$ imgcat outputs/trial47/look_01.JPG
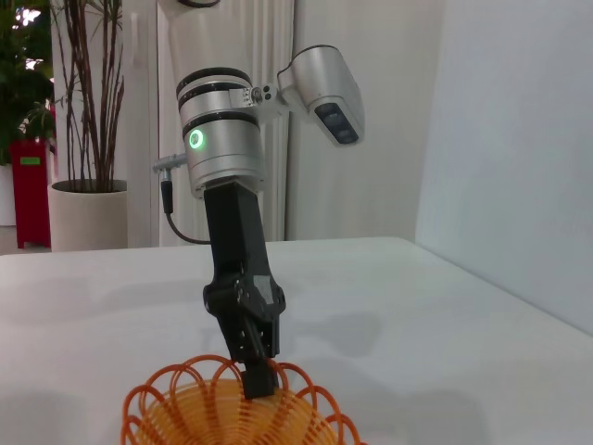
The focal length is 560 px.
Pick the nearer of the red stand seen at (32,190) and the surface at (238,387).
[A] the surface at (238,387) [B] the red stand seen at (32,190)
[A]
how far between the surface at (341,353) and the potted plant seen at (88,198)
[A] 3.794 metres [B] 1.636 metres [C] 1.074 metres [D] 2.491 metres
[B]
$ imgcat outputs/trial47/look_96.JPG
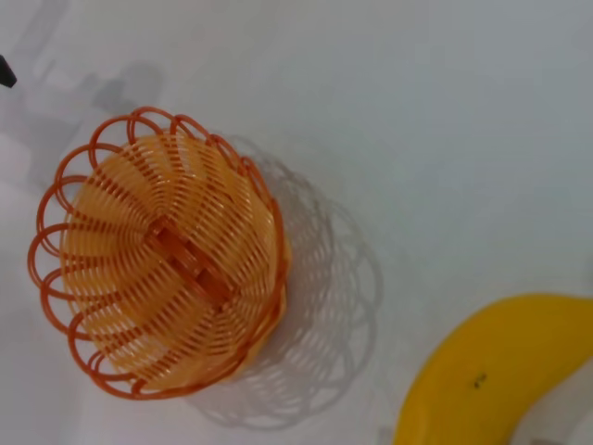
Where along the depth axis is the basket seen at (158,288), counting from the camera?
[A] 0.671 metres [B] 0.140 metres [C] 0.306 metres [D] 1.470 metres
[C]
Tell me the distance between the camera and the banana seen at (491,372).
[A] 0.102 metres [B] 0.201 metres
[B]
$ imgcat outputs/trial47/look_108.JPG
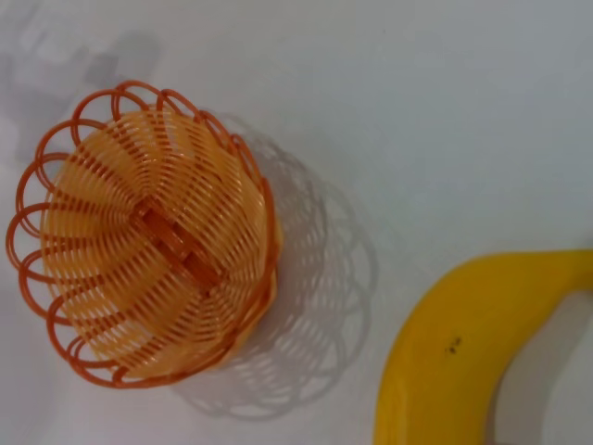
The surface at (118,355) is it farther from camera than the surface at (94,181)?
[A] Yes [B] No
[B]
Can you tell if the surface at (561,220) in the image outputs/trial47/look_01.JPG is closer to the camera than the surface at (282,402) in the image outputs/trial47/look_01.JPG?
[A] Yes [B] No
[B]
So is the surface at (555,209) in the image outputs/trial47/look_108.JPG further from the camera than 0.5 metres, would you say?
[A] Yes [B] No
[B]
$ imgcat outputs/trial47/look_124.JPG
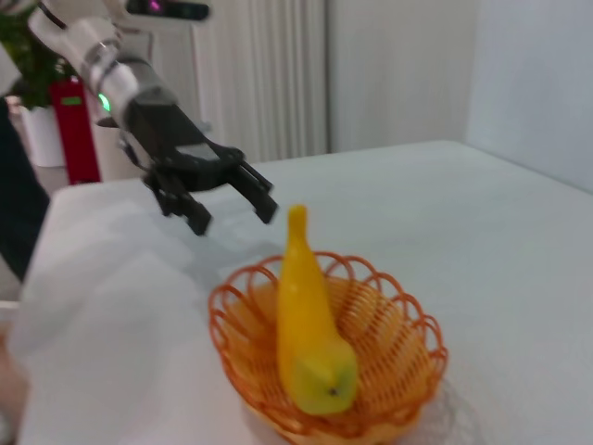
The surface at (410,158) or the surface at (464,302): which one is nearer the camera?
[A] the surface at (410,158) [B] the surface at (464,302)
[B]
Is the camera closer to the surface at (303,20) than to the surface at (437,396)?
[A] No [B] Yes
[A]
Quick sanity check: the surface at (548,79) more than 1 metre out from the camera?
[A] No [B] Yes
[A]
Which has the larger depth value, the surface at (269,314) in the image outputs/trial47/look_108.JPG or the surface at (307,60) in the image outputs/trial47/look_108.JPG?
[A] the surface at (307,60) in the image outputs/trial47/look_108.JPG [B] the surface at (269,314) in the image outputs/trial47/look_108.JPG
[A]
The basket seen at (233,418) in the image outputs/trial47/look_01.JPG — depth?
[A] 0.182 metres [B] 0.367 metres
[B]
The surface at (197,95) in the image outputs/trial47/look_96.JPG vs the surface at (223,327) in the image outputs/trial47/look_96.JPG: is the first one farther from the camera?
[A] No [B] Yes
[B]
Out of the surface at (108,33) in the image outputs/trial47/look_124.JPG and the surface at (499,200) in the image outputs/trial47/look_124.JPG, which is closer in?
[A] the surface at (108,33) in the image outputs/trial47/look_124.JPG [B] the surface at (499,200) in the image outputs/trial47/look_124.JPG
[A]
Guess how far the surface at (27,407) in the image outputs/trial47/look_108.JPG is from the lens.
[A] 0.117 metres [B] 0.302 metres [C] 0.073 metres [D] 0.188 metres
[B]
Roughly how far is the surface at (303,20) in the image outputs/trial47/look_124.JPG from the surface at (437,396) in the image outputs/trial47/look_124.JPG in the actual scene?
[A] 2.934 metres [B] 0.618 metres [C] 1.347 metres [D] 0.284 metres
[C]
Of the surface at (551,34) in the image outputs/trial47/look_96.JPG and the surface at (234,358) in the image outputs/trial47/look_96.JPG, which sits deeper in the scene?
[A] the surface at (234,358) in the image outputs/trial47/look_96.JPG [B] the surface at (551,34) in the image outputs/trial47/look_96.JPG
[B]
